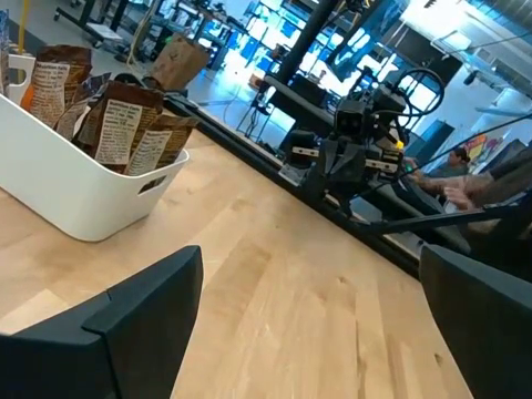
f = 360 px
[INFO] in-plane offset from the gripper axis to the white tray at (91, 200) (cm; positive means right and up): (-16.3, -4.3)
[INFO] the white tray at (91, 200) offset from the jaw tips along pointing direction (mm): 182
